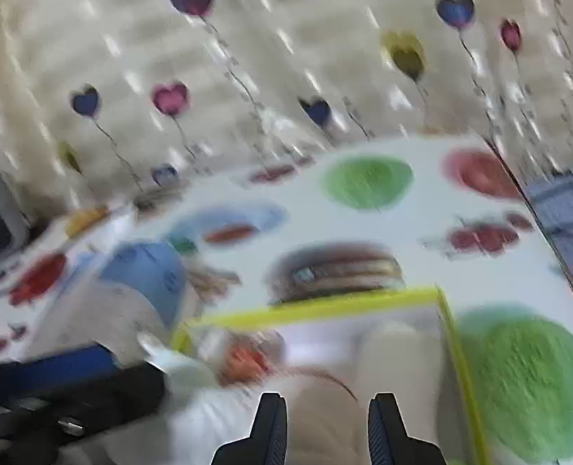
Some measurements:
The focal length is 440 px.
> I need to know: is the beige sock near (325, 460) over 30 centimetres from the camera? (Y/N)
N
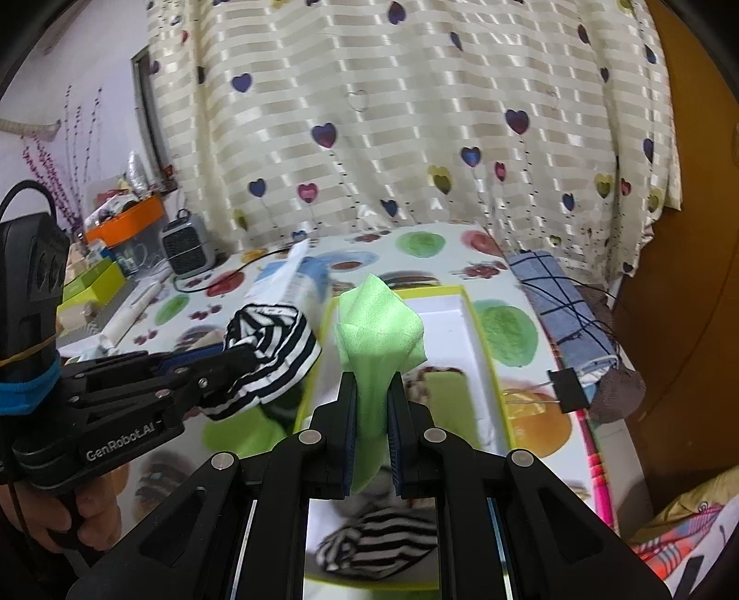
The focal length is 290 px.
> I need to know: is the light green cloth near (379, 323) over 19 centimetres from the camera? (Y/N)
N
